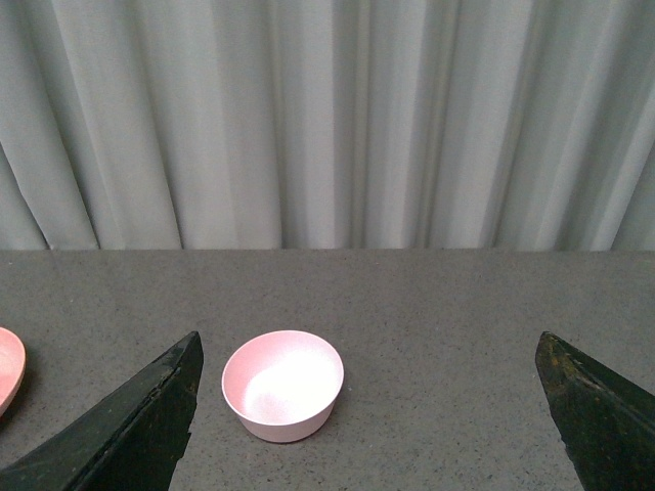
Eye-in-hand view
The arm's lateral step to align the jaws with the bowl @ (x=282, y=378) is 0.058 metres left.
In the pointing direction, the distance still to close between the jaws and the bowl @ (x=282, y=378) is 0.237 metres.
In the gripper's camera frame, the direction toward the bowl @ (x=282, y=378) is down.
